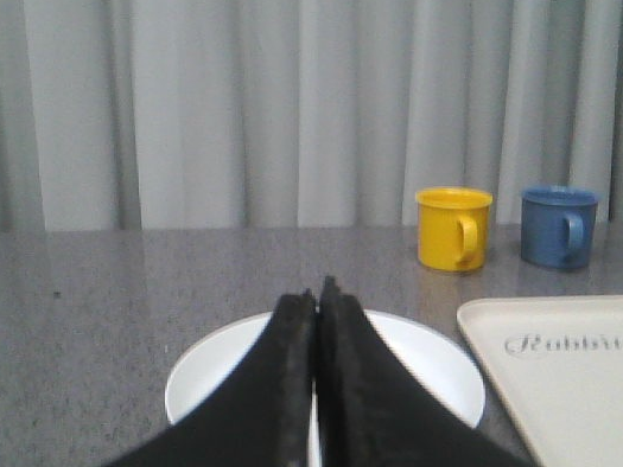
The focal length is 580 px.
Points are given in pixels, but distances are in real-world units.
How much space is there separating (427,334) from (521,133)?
1.326 feet

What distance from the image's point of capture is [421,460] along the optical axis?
0.065 m

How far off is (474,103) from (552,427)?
1.558 ft

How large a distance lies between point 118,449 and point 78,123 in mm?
480

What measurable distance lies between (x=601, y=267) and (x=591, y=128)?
0.216 m

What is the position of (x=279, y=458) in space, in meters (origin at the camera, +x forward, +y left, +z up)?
(0.064, 0.003, -0.024)

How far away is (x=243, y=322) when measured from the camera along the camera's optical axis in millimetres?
418

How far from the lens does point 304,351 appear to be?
0.320ft

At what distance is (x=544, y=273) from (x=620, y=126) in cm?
28.2

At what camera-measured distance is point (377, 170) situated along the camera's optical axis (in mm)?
731

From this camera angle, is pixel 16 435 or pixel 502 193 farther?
pixel 502 193

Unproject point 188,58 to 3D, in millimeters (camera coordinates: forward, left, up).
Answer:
(673, 144, 204)

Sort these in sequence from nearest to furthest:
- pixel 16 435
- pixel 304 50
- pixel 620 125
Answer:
pixel 16 435 < pixel 304 50 < pixel 620 125

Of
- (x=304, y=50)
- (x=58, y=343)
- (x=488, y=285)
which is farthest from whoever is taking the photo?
(x=304, y=50)

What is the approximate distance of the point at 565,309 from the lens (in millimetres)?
464

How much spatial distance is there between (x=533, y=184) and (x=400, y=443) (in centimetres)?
71.9

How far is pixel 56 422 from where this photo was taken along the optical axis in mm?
345

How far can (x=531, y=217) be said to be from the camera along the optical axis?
0.583 meters

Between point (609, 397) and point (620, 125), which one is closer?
point (609, 397)

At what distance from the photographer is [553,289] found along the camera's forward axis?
0.527m

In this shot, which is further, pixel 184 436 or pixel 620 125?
pixel 620 125

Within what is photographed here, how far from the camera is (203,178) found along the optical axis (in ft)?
2.349

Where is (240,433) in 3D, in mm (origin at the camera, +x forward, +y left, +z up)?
(70, 8, -23)
